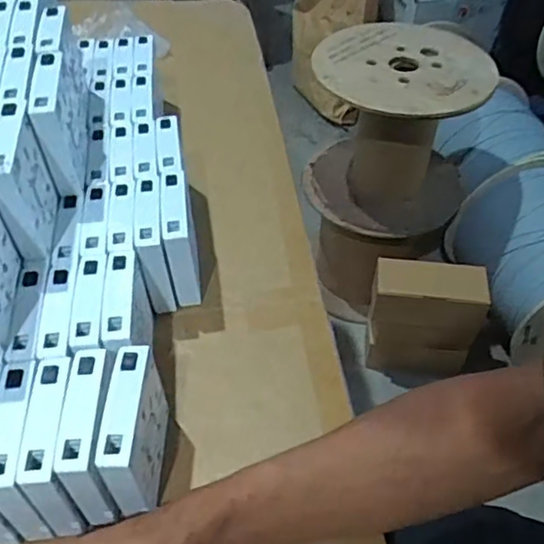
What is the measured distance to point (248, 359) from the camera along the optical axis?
500mm

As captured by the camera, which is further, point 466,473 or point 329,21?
point 329,21

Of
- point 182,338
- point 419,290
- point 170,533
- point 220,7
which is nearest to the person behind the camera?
point 170,533

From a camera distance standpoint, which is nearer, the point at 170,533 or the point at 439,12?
the point at 170,533

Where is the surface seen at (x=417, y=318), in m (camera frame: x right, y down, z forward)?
(0.285, 0.091, 1.178)

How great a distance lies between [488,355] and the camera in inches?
56.72

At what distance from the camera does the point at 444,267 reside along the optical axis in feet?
3.821

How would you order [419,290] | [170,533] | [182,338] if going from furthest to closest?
[419,290] → [182,338] → [170,533]

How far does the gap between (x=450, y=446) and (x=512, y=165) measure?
3.610 ft

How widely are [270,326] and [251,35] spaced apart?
57.3 centimetres

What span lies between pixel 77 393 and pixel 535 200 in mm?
1129

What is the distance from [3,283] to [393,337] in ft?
3.032

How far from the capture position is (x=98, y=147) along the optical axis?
553mm

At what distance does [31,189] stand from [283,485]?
0.276 metres

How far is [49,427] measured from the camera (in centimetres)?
36.5

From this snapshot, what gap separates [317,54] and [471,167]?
46.8cm

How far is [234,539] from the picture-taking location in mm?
352

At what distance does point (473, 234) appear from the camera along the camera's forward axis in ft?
4.158

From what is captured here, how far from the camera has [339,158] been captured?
1360 millimetres

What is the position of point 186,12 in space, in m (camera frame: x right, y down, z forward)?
(-0.132, -0.401, 0.930)

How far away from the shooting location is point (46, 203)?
0.478m

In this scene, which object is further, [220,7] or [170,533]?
[220,7]

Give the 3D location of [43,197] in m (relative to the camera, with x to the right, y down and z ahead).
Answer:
(-0.180, -0.058, 0.474)
